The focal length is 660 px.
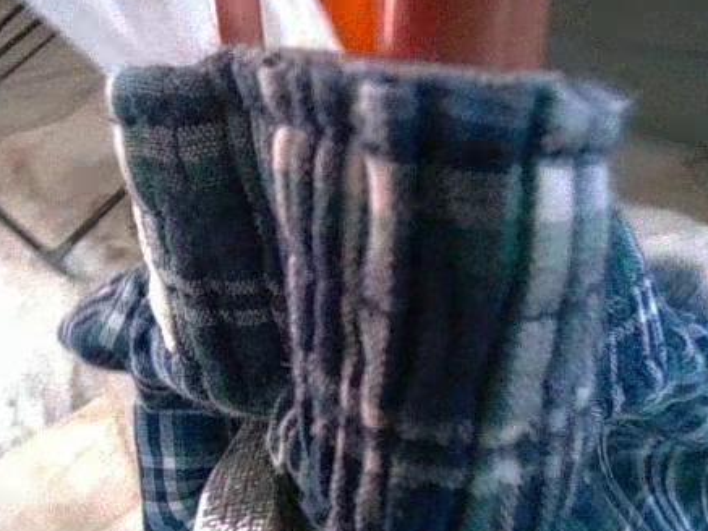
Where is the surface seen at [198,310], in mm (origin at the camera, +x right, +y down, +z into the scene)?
(-15, 4, 65)

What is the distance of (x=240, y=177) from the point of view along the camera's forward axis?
61 millimetres

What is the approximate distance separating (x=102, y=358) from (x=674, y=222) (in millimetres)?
968

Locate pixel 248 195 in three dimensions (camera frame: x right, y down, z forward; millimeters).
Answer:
(-10, -6, 61)

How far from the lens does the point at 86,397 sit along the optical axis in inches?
39.73

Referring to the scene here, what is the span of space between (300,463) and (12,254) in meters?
1.36

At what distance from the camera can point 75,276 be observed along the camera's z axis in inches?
46.25

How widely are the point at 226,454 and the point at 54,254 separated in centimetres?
123.1

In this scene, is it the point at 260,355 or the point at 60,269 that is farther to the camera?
the point at 60,269

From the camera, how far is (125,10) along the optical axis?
2.412ft

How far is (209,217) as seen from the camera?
6.2 cm

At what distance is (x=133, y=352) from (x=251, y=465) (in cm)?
3.6

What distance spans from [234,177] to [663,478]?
0.09 meters

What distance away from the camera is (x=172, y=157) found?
0.06m

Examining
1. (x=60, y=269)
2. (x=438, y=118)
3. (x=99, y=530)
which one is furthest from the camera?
(x=60, y=269)

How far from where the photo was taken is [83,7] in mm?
764

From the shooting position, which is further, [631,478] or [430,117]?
[631,478]

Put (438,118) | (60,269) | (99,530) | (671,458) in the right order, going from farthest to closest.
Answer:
(60,269), (99,530), (671,458), (438,118)

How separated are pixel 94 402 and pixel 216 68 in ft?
3.42

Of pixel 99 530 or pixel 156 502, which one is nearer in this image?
pixel 156 502

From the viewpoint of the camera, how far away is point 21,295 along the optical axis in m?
1.18

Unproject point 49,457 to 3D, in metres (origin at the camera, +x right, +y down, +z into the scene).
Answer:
(-0.456, 0.287, 0.964)

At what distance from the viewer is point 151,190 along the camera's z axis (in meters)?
0.06
